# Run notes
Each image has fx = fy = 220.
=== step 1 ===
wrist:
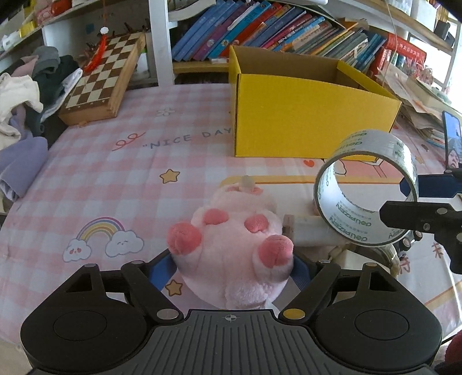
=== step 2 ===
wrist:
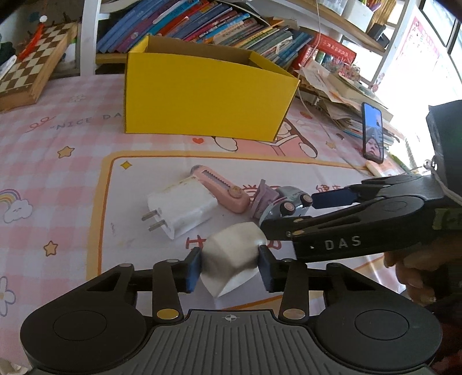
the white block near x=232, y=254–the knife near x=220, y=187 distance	11.0 cm
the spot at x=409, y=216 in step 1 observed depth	9.9 cm
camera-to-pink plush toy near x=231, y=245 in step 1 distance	12.3 cm
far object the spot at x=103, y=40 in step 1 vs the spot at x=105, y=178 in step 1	the spot at x=103, y=40 in step 1
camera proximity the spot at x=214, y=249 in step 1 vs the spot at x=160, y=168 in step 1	the spot at x=214, y=249 in step 1
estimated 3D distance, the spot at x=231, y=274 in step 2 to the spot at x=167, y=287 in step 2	5.5 cm
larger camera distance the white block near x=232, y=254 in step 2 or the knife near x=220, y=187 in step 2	the knife
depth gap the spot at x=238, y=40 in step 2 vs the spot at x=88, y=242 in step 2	35.6 cm
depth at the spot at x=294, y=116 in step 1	24.4 cm
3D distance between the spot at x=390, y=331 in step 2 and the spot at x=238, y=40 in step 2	69.8 cm
